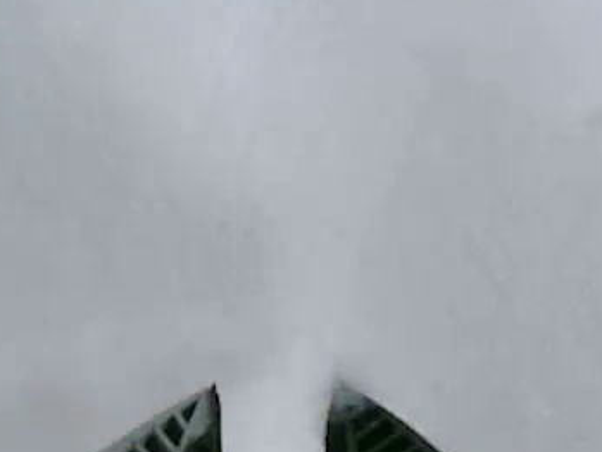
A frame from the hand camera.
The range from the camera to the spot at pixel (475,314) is 6 in.
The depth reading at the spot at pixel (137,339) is 6 in.
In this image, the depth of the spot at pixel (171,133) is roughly 6 in.
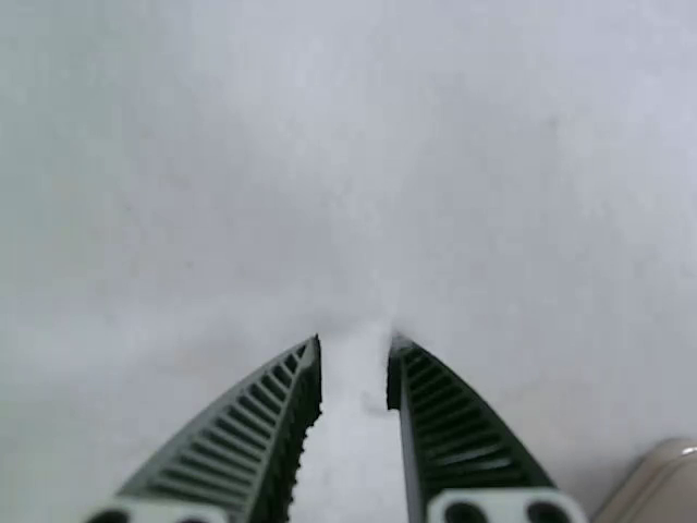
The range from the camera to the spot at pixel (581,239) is 5 in.
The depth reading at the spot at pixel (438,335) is 6 in.
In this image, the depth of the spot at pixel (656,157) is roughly 5 in.
